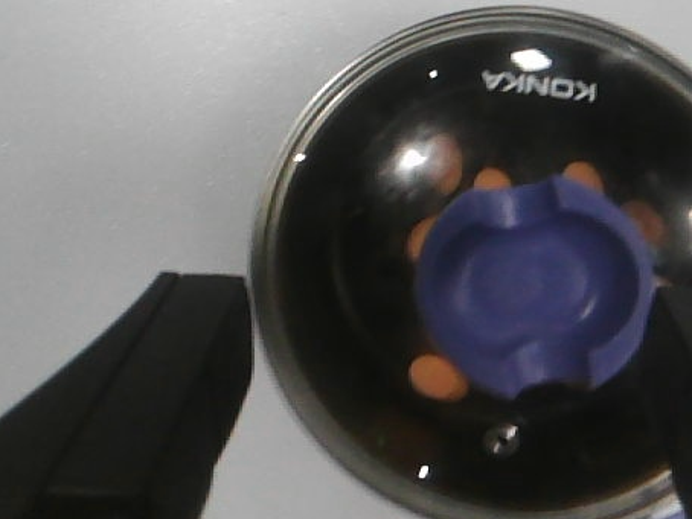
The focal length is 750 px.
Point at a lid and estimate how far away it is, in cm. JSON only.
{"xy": [485, 200], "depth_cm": 18.3}
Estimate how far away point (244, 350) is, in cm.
11.0
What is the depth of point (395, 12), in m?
0.32
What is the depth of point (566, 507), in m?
0.23
